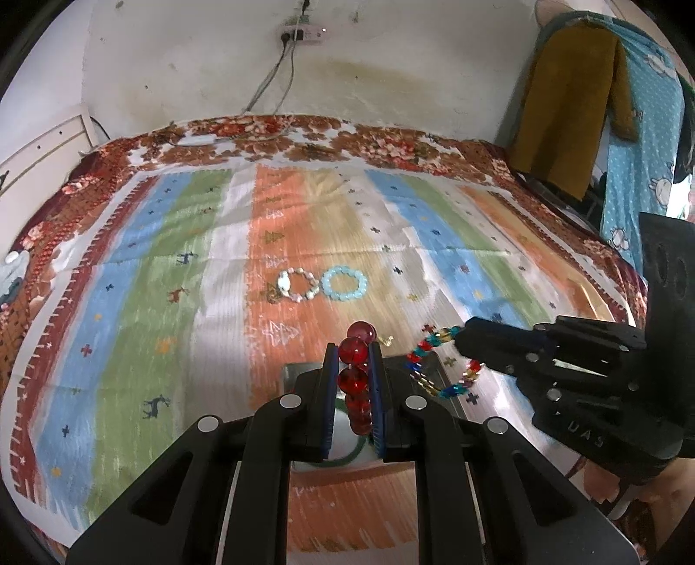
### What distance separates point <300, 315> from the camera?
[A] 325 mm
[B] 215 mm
A

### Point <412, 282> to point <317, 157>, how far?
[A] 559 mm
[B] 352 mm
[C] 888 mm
A

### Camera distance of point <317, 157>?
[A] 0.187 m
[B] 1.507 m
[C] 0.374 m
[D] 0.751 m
D

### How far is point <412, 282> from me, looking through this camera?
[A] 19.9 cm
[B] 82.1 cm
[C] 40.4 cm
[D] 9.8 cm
C

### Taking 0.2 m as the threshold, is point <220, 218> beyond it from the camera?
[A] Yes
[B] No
A

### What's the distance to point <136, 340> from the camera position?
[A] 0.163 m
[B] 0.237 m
B

